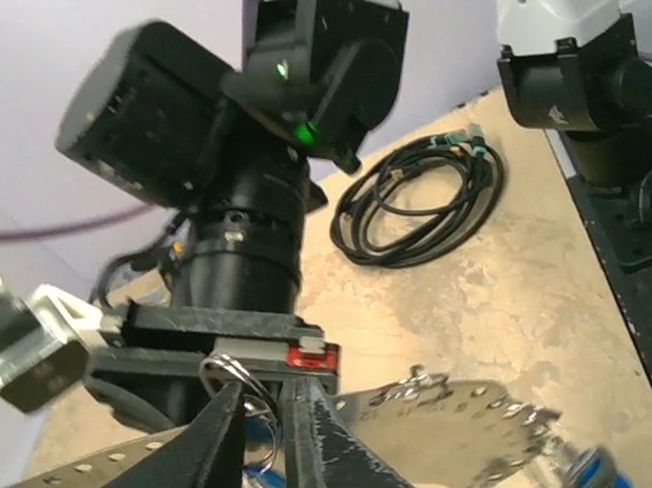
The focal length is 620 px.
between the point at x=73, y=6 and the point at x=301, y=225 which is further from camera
the point at x=73, y=6

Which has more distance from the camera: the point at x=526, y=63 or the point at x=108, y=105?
the point at x=526, y=63

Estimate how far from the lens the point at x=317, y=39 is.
273 mm

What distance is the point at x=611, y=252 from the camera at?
471 mm

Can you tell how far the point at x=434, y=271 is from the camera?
573 mm

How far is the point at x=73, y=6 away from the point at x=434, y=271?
520 mm

